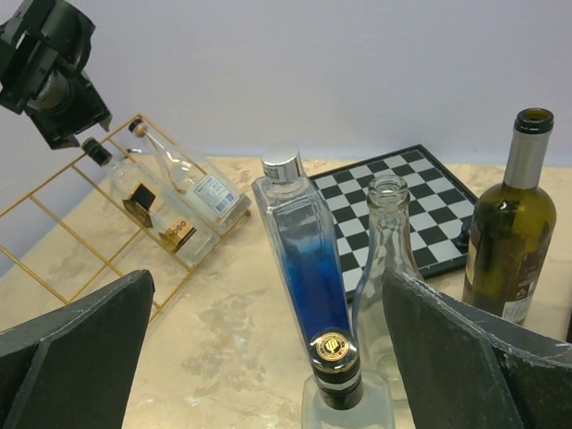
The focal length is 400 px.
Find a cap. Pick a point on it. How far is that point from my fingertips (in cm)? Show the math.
Where the fingertips would meet: pixel (263, 299), depth ~ 14.8 cm
Cap: pixel (284, 170), depth ~ 33.9 cm
Ahead = object depth - fingertip depth = 33.9 - 14.8 = 19.1 cm
Right of the fingertips ~ 1.5 cm
Down from the fingertips ~ -7.4 cm
Total distance = sqrt(ahead**2 + right**2 + down**2) = sqrt(19.1**2 + 1.5**2 + (-7.4)**2) = 20.5 cm
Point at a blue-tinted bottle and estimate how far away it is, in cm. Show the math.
Pixel: (291, 205)
Edges: (275, 252), (333, 232)
Apparent size = sqrt((333 - 275)**2 + (252 - 232)**2) = 61 px
Real size ~ 5.9 cm
Distance from the camera = focal length * real size / apparent size = 400 * 5.9 / 61 = 38.7 cm
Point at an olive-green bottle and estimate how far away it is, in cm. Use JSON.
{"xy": [515, 214], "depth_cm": 38.0}
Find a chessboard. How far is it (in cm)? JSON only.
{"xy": [444, 199], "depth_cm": 67.6}
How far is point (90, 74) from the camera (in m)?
1.021
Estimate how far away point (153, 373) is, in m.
0.578
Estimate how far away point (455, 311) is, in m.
0.096
